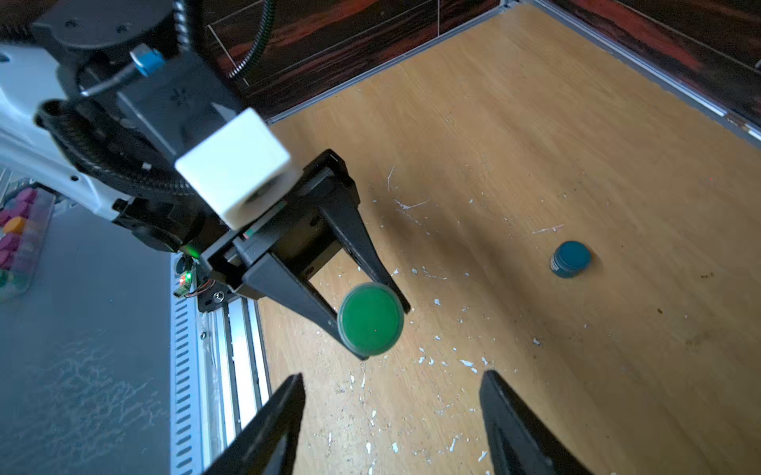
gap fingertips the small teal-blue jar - 297 millimetres.
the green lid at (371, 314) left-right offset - 8 millimetres left.
